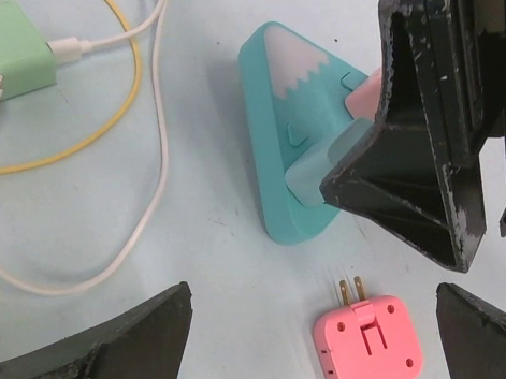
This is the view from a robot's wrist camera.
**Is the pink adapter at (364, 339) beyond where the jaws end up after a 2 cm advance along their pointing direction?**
yep

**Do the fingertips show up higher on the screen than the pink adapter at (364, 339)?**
Yep.

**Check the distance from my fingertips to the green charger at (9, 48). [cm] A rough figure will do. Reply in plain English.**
The straight-line distance between the gripper tips and the green charger at (9, 48) is 20 cm.

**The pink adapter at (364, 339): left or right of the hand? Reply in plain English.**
To reach the pink adapter at (364, 339), the hand has to go right.

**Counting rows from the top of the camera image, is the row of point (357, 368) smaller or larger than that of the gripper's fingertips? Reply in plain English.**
The row number is larger for point (357, 368).

